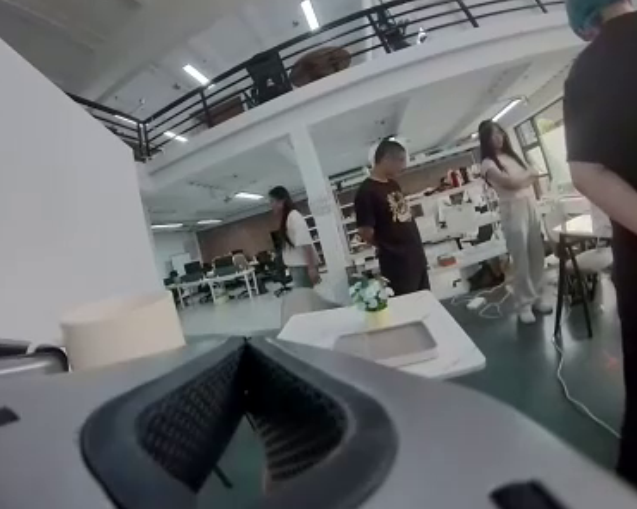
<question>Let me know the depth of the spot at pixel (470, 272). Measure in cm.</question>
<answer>332.0 centimetres</answer>
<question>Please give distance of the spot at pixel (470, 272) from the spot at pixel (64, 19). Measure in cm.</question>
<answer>775.8 centimetres</answer>
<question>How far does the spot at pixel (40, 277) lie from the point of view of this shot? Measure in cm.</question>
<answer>71.0 centimetres</answer>
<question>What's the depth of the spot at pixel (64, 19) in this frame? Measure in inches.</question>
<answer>80.4 inches</answer>
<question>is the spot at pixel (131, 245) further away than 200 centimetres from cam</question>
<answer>nope</answer>
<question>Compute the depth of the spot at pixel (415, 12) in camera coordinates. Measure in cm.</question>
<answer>270.3 centimetres</answer>
